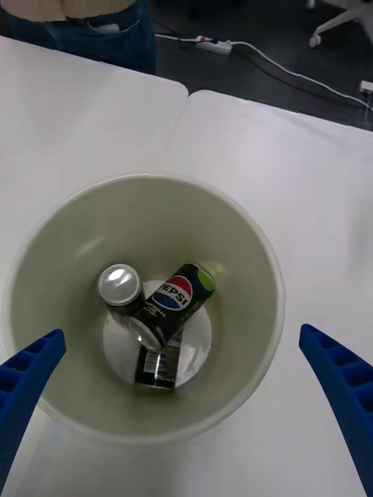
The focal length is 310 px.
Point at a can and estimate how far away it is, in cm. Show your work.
Location: (167, 309)
Endpoints: (155, 290), (187, 320)
Apparent span = sqrt((187 - 155)**2 + (320 - 290)**2) = 44 px
Real span ~ 5.0 cm
Depth = focal length * real span / apparent span = 310 * 5.0 / 44 = 35.2 cm
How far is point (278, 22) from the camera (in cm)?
210.4
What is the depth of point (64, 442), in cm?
37.9
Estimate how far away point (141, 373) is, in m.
0.37
